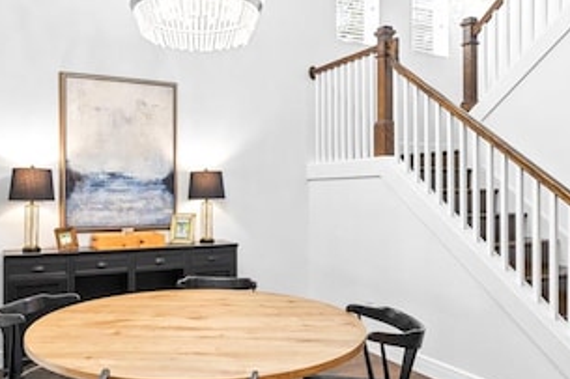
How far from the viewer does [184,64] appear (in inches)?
194

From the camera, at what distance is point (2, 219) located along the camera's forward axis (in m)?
4.13

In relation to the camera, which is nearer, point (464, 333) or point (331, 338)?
point (331, 338)

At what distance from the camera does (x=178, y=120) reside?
4.88m

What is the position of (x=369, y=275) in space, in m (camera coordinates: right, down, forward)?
(0.66, 0.70, 4.71)

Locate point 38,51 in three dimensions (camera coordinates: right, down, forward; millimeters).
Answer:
(-1957, -1092, 4291)

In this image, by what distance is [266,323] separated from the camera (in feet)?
8.13

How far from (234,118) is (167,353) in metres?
3.41

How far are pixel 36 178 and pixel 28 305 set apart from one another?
4.71 feet

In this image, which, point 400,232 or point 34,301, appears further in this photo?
point 400,232

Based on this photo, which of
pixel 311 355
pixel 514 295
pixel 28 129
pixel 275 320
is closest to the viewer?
pixel 311 355

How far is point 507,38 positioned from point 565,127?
1118mm

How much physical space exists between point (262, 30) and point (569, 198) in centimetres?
313

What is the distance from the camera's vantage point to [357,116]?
506cm

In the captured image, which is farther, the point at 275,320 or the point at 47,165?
the point at 47,165

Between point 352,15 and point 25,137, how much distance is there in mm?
3608

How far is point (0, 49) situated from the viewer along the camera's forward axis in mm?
4153

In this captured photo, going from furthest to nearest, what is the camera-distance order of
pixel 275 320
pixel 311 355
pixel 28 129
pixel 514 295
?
1. pixel 28 129
2. pixel 514 295
3. pixel 275 320
4. pixel 311 355

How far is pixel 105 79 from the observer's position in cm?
452

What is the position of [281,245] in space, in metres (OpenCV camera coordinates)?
(-0.06, 0.53, 5.39)

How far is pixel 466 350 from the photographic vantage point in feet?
12.8

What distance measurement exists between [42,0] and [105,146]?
125 centimetres

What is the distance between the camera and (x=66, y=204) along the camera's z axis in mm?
4323
